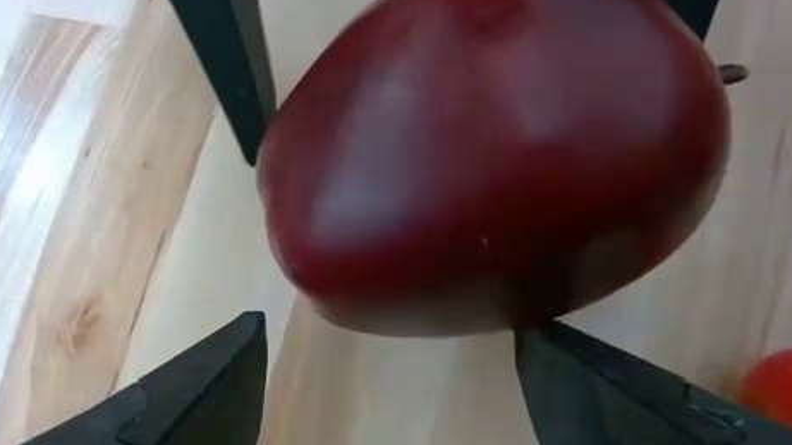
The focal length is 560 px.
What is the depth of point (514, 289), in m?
0.087
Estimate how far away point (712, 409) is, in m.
0.066
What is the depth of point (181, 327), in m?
0.164
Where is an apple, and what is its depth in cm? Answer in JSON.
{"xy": [493, 157], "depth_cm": 7.8}
